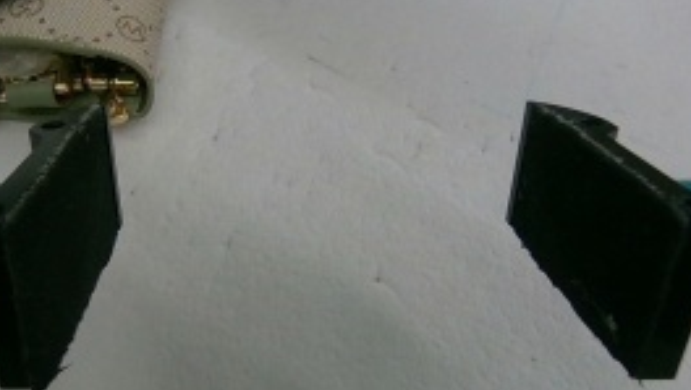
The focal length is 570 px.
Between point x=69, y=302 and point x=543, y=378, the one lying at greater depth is point x=543, y=378.
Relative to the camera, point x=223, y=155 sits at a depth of 15.3 cm.
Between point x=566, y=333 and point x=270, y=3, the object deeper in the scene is point x=270, y=3.
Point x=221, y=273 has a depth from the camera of 13.5 cm.
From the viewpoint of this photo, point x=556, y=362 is 14.0 cm away.
